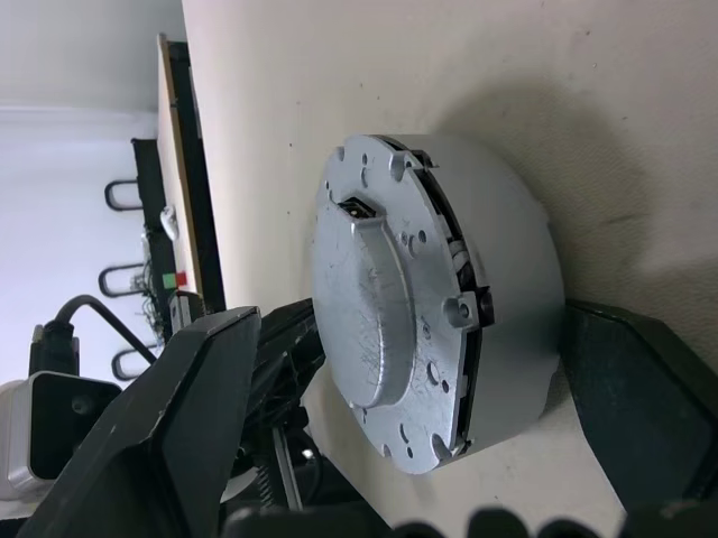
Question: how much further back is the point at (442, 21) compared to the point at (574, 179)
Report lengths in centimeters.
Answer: 3.2cm

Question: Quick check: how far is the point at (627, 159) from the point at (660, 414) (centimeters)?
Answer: 4.7cm

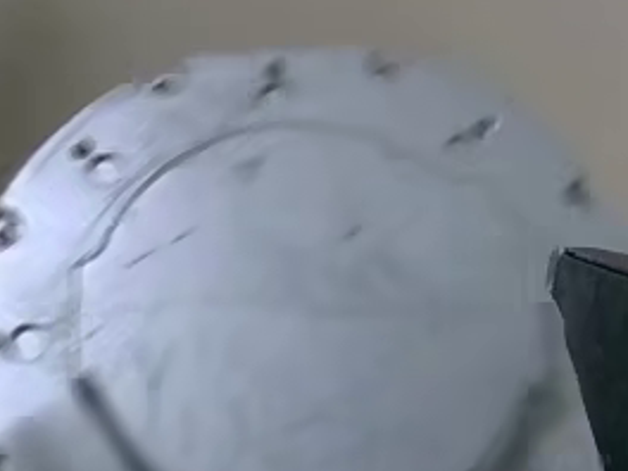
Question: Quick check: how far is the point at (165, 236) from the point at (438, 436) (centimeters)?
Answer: 4.0cm

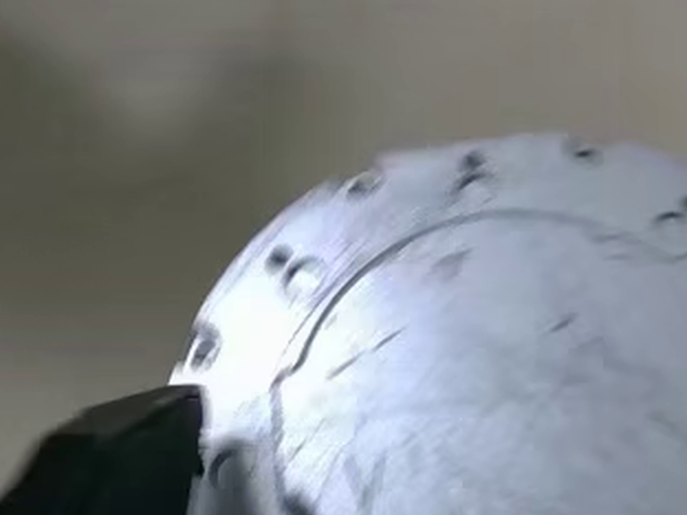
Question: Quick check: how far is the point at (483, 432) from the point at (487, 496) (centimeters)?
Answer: 0.7cm

